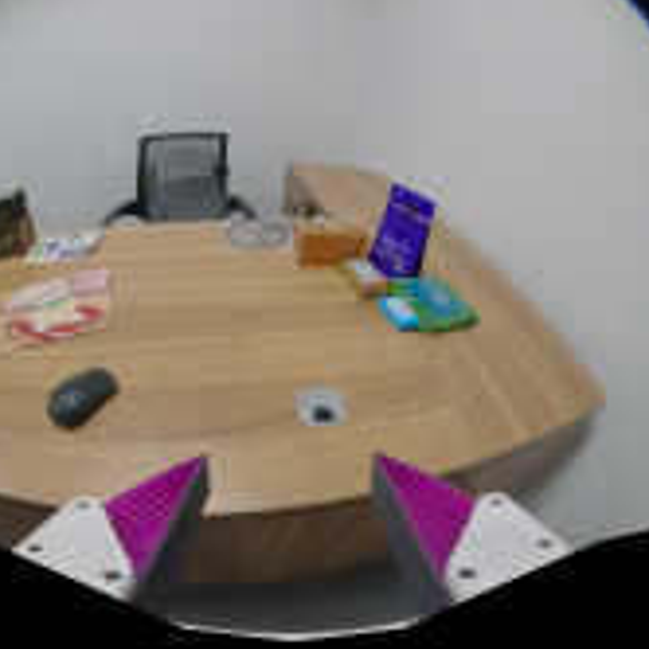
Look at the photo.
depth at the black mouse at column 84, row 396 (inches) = 13.5
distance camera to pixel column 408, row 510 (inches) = 4.2
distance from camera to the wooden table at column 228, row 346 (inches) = 19.7
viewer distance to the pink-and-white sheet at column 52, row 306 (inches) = 19.0
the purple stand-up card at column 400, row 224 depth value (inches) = 27.8
